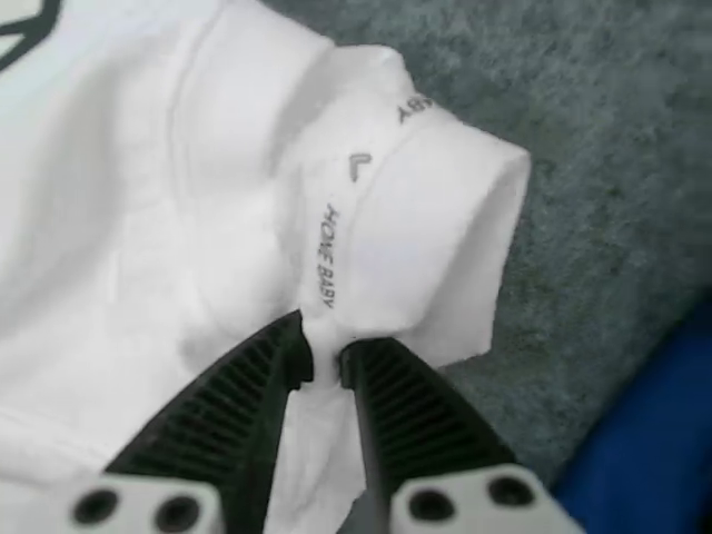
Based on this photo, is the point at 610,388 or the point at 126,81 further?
the point at 610,388

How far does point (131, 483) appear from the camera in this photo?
0.246 ft

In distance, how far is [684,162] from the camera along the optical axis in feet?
0.399

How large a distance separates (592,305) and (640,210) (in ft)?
0.088

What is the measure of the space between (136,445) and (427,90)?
9.3cm

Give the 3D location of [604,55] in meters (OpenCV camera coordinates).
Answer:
(0.057, -0.046, 0.113)

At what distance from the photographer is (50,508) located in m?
0.071

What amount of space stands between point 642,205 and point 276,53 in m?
0.094

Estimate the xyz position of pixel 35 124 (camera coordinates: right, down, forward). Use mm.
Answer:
(-71, -31, 115)

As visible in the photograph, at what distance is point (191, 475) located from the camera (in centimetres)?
8.0

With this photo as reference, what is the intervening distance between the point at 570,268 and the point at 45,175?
0.130 meters

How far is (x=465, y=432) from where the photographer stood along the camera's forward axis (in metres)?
0.090

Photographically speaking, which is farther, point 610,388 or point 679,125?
point 610,388

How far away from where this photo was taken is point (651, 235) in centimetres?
12.7

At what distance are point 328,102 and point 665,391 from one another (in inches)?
4.33

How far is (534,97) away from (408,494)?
0.090 metres

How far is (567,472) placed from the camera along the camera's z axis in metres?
0.150

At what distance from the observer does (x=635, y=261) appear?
0.426 ft

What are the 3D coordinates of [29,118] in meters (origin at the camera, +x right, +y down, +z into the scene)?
(-0.072, -0.032, 0.114)

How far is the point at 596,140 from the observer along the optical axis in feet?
0.393

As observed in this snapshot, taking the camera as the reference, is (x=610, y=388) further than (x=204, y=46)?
Yes
